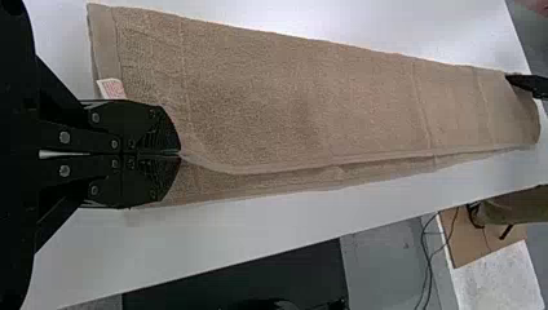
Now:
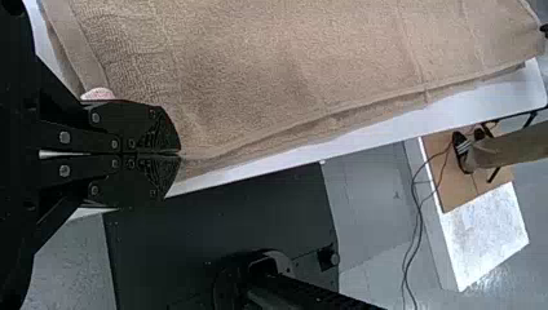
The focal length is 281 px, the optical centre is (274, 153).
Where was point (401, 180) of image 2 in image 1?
[411, 230]
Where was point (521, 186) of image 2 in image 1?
[534, 246]
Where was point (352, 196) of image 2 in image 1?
[361, 244]
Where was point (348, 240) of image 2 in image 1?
[355, 290]
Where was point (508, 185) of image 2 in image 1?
[521, 243]
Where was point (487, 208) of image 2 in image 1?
[500, 267]
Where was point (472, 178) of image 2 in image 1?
[484, 234]
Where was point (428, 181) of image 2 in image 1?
[439, 233]
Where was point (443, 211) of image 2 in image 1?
[454, 266]
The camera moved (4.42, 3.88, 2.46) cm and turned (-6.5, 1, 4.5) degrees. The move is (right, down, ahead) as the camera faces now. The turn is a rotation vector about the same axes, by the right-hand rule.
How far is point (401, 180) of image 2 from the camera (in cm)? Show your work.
Same point in image 1: (411, 230)
Lens distortion: small
Corrected for the turn = (411, 230) rotated by (6.5, -1, -4.5) degrees = (406, 186)
Shift in y = 186 - 180 = 6 px, too small to triangulate
Depth: about 157.2 cm
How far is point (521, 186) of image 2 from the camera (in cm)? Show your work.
Same point in image 1: (534, 246)
Lens distortion: small
Corrected for the turn = (534, 246) rotated by (6.5, -1, -4.5) degrees = (523, 191)
Shift in y = 191 - 186 = 5 px, too small to triangulate
Depth: about 223.8 cm
